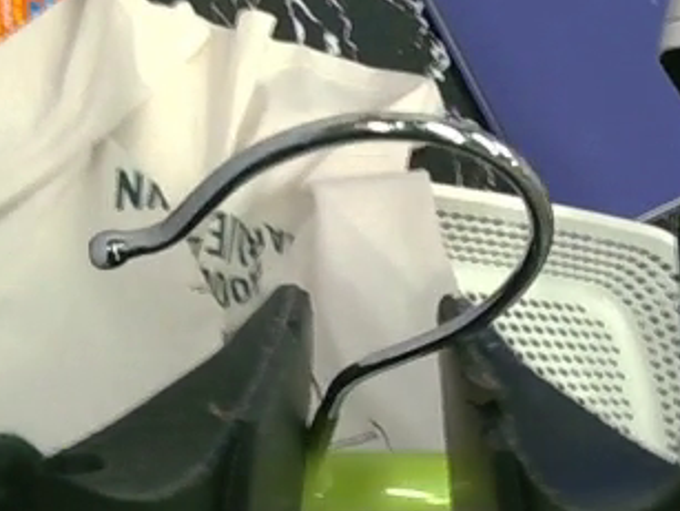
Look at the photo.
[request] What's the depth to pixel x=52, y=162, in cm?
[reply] The depth is 51.7cm.
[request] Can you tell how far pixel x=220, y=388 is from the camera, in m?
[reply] The camera is 0.099m from pixel x=220, y=388.
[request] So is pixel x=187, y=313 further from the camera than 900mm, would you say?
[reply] no
